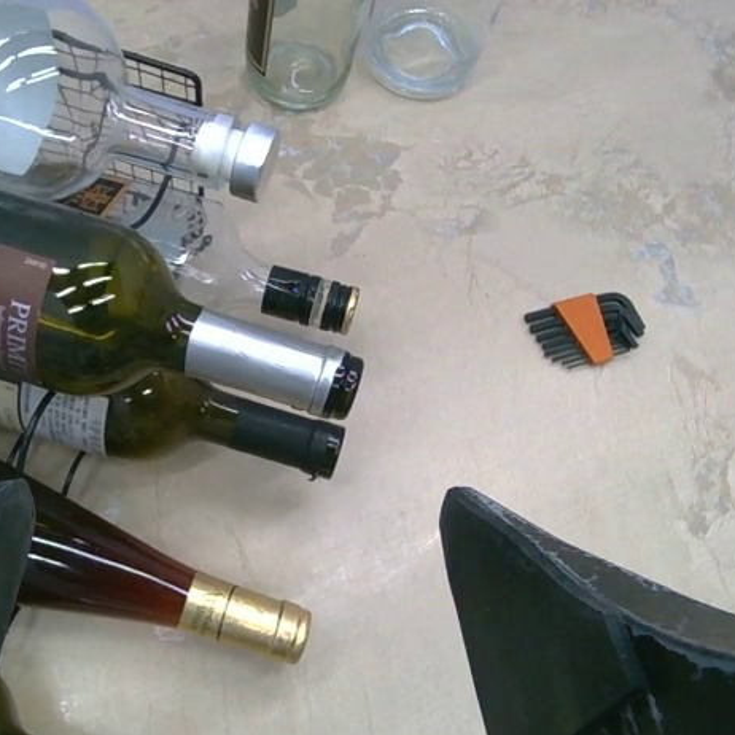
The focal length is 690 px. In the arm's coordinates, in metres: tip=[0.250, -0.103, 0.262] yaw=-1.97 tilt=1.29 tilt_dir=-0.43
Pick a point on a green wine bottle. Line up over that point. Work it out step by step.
Green wine bottle: pixel (0, 282)
Where the gripper would land: (219, 616)
Offset right in the picture ~ -0.084 m
Offset up in the picture ~ 0.099 m
Picture right, in the arm's axes = (cos(yaw), sin(yaw)) = (cos(-1.97), sin(-1.97)) = (-0.389, -0.921)
Picture up, in the arm's axes = (-sin(yaw), cos(yaw)) = (0.921, -0.389)
Move = offset right * picture right + offset up * picture up = -0.084 * (-0.389, -0.921) + 0.099 * (0.921, -0.389) = (0.124, 0.039) m
Goal = tip + move = (0.250, -0.103) + (0.124, 0.039) = (0.374, -0.064) m
Distance to move = sqrt(0.124**2 + 0.039**2) = 0.130 m
Lined up to begin with (within 0.02 m)? 0.130 >= 0.02, so no
